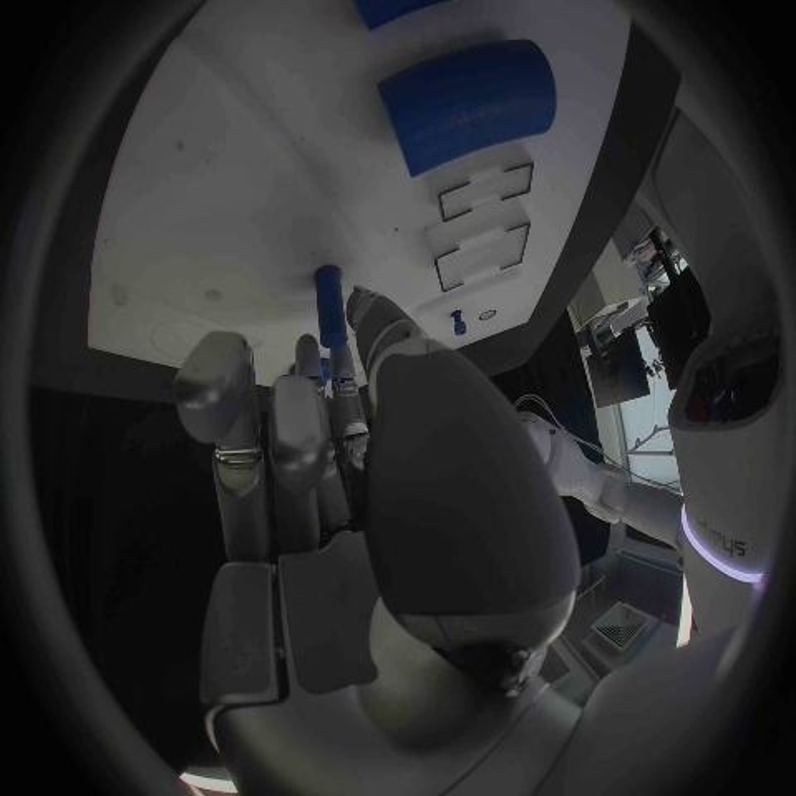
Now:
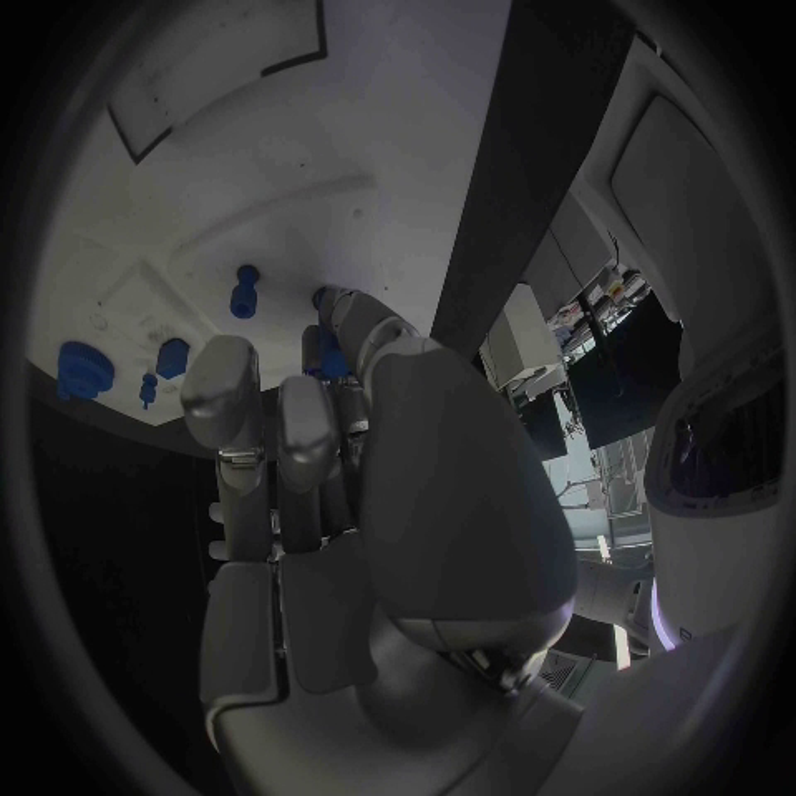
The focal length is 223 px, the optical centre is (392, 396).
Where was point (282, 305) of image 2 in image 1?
[463, 319]
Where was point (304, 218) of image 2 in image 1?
[487, 288]
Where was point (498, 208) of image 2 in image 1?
[571, 256]
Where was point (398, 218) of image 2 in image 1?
[524, 276]
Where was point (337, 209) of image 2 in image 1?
[501, 282]
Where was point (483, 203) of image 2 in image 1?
[564, 257]
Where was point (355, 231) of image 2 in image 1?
[506, 287]
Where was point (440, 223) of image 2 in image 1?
[542, 272]
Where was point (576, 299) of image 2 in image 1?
[648, 236]
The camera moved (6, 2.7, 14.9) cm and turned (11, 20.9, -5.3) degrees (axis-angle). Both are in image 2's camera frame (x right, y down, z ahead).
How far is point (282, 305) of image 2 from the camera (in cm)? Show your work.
In image 1: (463, 319)
Lens distortion: too large to triangulate
Depth by eye: about 12.6 cm
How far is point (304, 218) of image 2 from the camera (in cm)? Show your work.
In image 1: (487, 288)
Lens distortion: too large to triangulate
Depth by eye: about 8.5 cm
